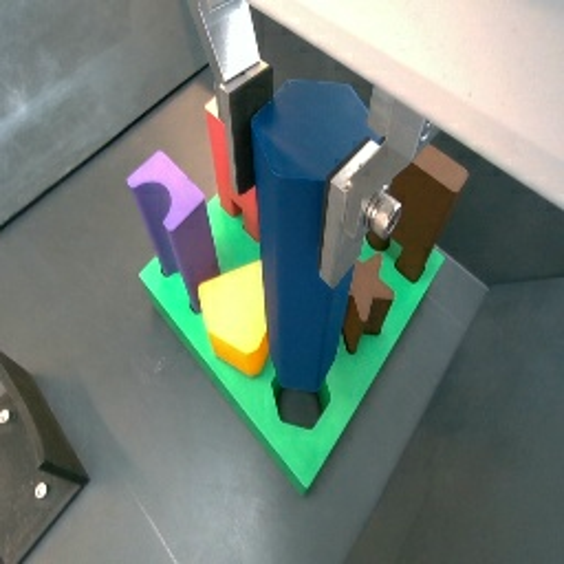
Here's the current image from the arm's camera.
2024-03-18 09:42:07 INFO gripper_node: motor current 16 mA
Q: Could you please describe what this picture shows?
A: A metal gripper holds a tall dark blue block above a hole in a green board, with purple, yellow, red and brown shaped blocks around it.
Q: How far away from the viewer does the point at 307,265 sit? Report lengths in centimetres. Digits only.
A: 15.0
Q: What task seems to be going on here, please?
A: Fitting a shaped block into its matching hole
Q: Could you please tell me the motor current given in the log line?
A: 16 mA
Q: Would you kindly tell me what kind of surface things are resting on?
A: A plain grey surface
